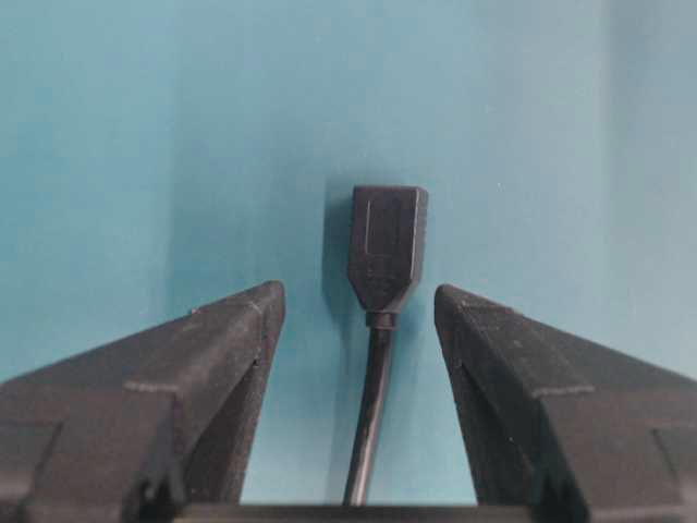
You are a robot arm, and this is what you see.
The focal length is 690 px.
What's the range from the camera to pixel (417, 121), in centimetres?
about 15.6cm
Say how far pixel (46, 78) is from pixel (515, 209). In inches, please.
about 4.4in
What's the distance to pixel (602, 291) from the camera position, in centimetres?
about 15.5cm
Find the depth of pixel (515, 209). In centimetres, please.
about 15.6cm
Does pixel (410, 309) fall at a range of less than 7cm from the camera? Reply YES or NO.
NO
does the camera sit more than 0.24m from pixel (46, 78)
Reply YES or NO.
NO
